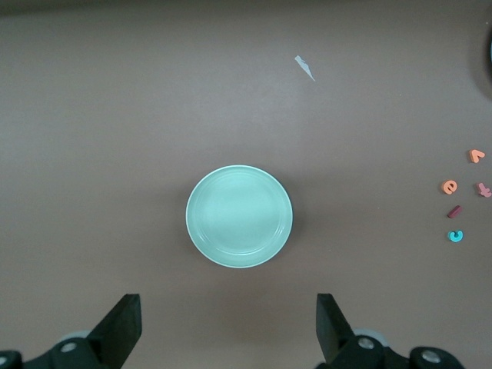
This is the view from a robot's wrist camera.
For a two-finger grasp, how wide is the green plate at x=238, y=207?
1: 197mm
2: 340mm
1: 197mm
